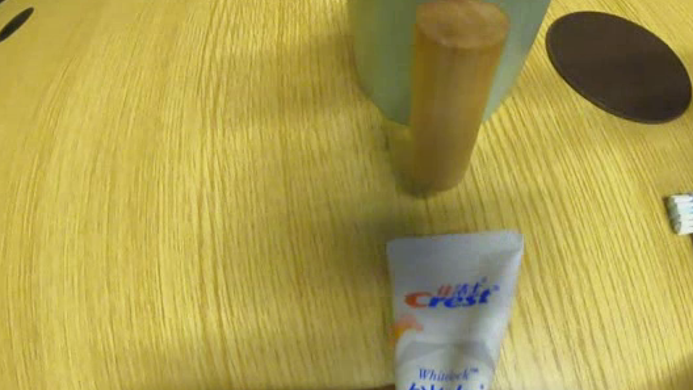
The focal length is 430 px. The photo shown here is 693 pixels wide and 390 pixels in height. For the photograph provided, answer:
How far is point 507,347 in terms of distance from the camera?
0.142 meters

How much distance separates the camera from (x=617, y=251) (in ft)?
0.492

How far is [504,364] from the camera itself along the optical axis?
140 millimetres

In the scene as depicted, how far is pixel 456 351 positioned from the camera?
0.119m

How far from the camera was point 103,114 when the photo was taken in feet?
0.713

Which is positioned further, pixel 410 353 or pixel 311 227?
pixel 311 227

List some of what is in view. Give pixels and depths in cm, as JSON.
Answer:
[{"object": "toothpaste", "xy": [442, 365], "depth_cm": 11.8}, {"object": "bench", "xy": [124, 275], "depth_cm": 17.6}, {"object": "coaster", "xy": [617, 67], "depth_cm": 18.7}]

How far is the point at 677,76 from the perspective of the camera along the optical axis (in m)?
0.183

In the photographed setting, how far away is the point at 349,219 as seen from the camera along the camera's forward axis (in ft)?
0.563

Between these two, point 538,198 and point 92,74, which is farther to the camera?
point 92,74

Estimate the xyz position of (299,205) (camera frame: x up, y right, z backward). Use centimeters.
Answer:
(-0.5, -2.0, -17.7)

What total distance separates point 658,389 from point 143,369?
22.6 cm

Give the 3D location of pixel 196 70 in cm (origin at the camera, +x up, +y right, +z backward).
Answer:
(8.0, -8.7, -21.8)

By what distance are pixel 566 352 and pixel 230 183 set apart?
16.5cm

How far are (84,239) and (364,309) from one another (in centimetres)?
14.9

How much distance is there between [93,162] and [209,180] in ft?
0.270

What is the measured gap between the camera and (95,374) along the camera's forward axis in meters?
0.159
